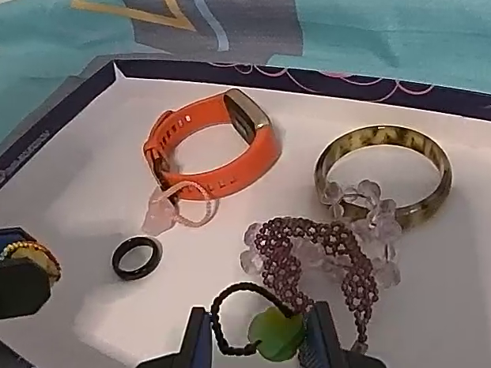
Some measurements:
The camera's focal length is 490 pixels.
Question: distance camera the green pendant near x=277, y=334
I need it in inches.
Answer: 4.8 inches

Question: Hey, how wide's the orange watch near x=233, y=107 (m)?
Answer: 0.061 metres

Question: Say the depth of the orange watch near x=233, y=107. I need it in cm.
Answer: 24.6 centimetres

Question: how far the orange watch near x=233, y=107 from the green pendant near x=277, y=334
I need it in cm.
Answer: 15.0 centimetres

